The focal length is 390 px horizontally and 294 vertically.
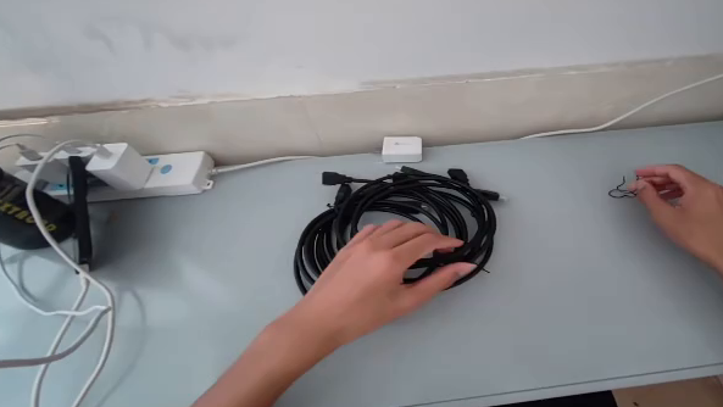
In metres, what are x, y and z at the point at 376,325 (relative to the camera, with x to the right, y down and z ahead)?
(0.014, 0.124, 0.312)

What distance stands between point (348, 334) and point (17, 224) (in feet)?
1.562

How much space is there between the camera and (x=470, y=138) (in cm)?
52.9

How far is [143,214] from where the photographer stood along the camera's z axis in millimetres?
572

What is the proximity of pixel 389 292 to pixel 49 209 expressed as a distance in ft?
1.522

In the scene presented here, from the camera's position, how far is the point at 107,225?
0.567 m

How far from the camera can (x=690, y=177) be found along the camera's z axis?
13.54 inches

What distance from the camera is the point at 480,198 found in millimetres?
424

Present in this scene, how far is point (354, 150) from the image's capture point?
0.557m

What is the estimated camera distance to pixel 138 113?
50.5 cm

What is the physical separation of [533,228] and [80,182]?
1.661 feet

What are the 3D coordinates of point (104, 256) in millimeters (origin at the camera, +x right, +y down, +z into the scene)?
(-333, 89, 591)

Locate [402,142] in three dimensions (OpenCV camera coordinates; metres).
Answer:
(0.057, -0.109, 0.510)

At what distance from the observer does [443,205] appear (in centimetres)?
44.4

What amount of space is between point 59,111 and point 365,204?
1.281ft

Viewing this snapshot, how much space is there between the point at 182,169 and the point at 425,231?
0.367 meters

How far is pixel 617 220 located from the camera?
0.407 m
